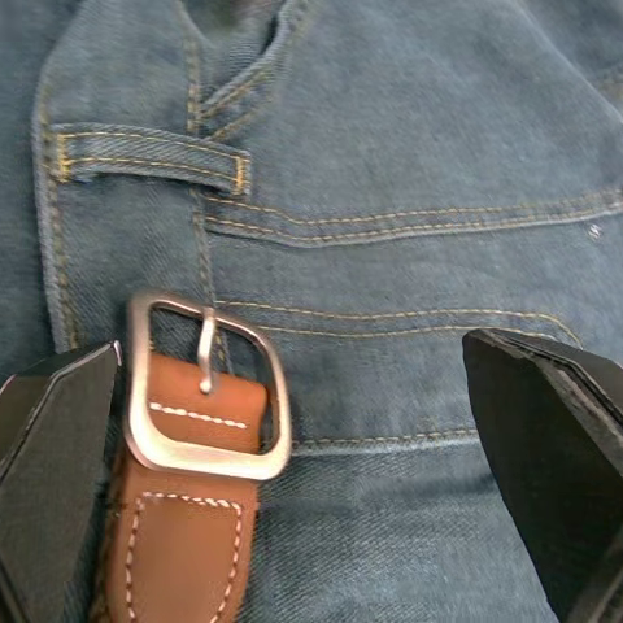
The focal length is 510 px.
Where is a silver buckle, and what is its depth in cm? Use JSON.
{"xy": [155, 448], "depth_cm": 9.7}
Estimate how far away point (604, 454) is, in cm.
6.1
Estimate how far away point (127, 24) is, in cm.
13.6
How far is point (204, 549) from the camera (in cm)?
10.1
